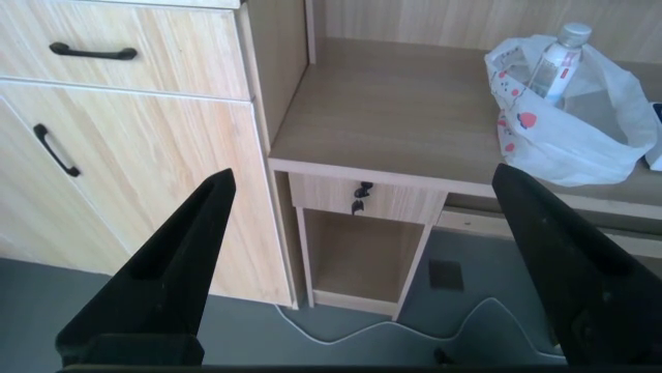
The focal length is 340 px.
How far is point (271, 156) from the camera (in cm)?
54.8
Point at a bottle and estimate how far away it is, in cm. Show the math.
Pixel: (560, 61)
Opposite edges: (544, 51), (576, 68)
Span in the image = √((576 − 544)² + (68 − 51)²) = 36 px
Real span ≈ 5.0 cm
Distance from the camera = focal length × real span / span in the image = 340 × 5.0 / 36 = 47.2 cm
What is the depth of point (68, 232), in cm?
83.6
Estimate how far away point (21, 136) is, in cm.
59.0
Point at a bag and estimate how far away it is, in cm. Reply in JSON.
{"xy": [577, 144], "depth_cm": 47.4}
